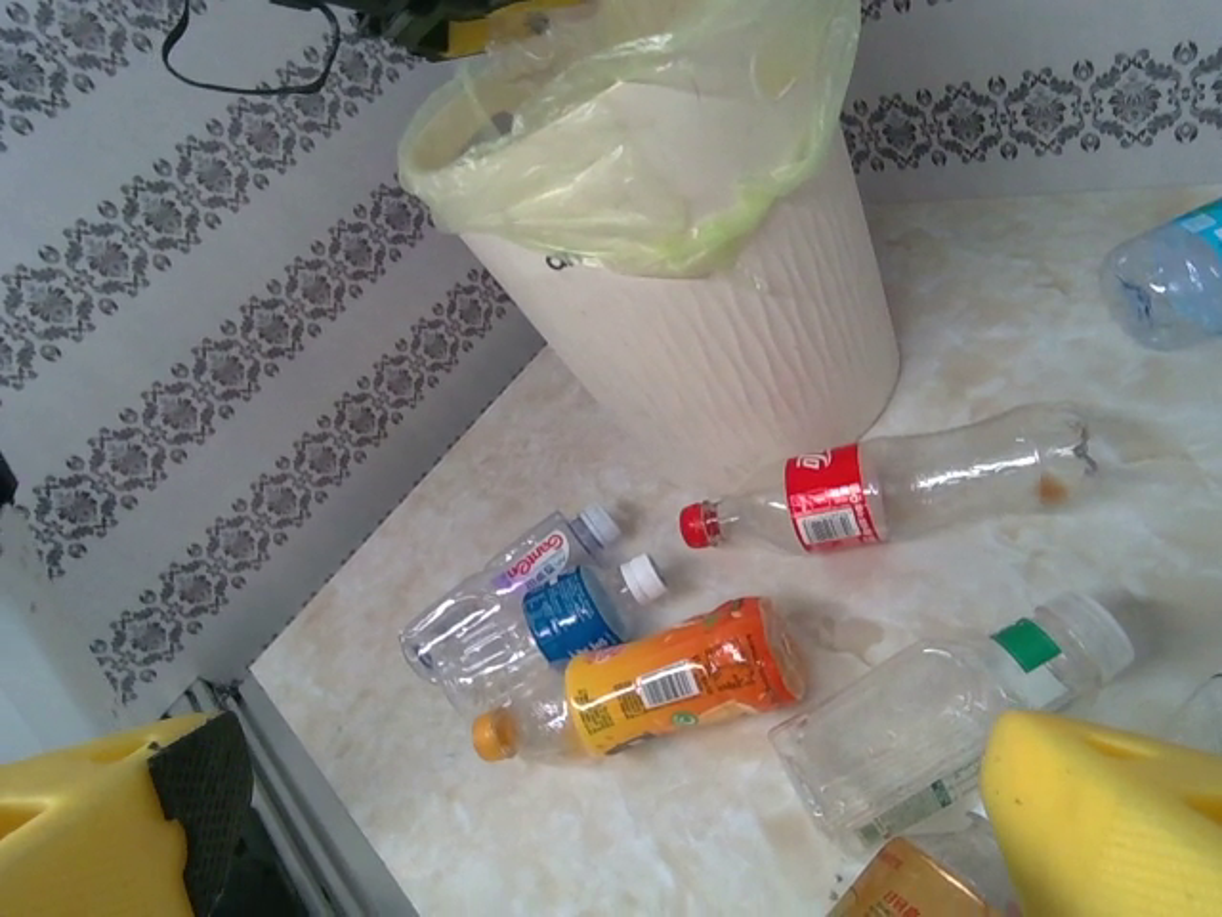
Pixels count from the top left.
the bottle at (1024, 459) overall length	23.7 cm
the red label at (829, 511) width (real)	4.3 cm
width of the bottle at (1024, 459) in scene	6.1 cm
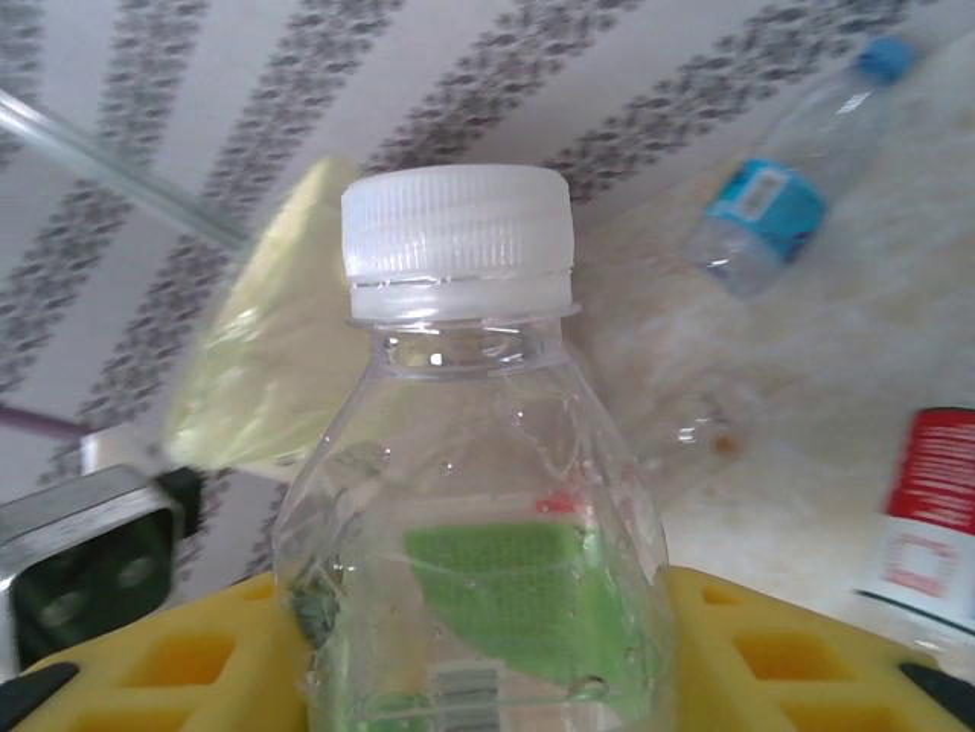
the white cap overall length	3.6 cm
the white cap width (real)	2.2 cm
